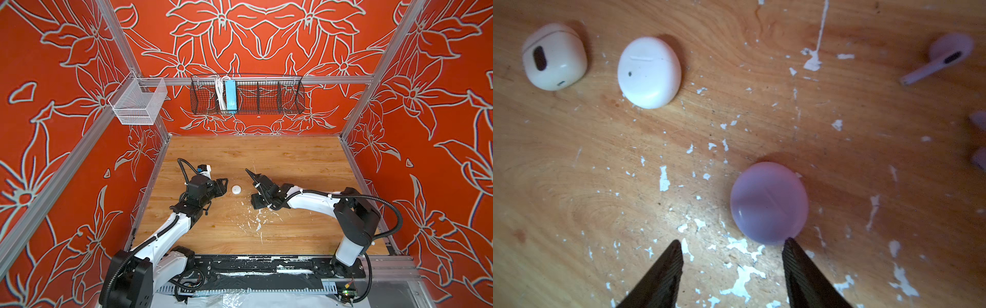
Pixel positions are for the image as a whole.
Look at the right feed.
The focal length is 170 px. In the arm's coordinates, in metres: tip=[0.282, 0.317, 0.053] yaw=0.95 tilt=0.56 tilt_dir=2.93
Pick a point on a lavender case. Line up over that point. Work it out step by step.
Lavender case: pixel (769, 203)
Going straight down, the gripper lands at: (738, 233)
Offset right in the image ≈ 0.020 m
Offset up in the image ≈ 0.019 m
Image right, in the arm's axes = (cos(yaw), sin(yaw)) = (cos(0.95), sin(0.95)) = (0.582, 0.813)
Image up, in the arm's axes = (-sin(yaw), cos(yaw)) = (-0.813, 0.582)
Move = offset right · image right + offset up · image up = 0.020 · (0.582, 0.813) + 0.019 · (-0.813, 0.582) = (-0.004, 0.027) m
New position = tip + move = (0.282, 0.317) + (-0.004, 0.027) = (0.278, 0.344) m
Distance to move = √((-0.004)² + 0.027²) = 0.027 m
Already lined up (within 0.02 m)? 0.027 ≥ 0.02, so no
